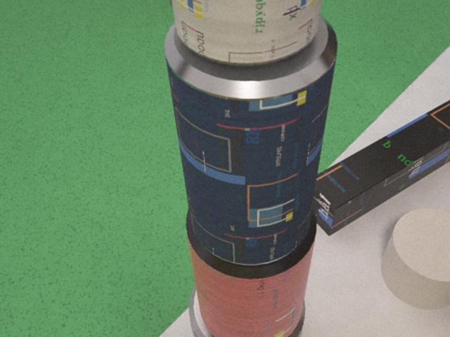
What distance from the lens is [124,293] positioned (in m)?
1.21

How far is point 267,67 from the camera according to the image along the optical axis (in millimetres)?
179

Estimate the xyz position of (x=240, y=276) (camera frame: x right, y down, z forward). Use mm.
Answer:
(8, 56, 267)

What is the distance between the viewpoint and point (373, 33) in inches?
72.07

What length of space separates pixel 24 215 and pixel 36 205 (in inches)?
1.54

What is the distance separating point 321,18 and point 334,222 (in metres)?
0.26

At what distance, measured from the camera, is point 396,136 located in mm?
463

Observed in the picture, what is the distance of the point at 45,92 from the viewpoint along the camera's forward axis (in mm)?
1686

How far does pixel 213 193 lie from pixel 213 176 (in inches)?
0.48

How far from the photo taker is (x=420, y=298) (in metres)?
0.39

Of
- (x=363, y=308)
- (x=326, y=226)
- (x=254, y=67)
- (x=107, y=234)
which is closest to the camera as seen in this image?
(x=254, y=67)

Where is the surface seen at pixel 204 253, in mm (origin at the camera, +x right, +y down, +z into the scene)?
(-11, 46, 274)

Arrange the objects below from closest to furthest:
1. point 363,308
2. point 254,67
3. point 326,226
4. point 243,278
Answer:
point 254,67, point 243,278, point 363,308, point 326,226

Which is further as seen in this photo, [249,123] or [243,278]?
[243,278]

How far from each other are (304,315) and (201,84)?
0.788 feet

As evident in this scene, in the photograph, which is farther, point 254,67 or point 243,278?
point 243,278

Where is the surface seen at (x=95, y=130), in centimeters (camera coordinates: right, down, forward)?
(-39.4, -11.5, 156.1)

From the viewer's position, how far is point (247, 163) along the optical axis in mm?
201

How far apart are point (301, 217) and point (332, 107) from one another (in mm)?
1392

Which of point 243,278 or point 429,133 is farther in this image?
point 429,133

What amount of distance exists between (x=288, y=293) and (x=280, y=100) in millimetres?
150

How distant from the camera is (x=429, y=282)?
0.37 meters

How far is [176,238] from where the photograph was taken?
130.2 centimetres
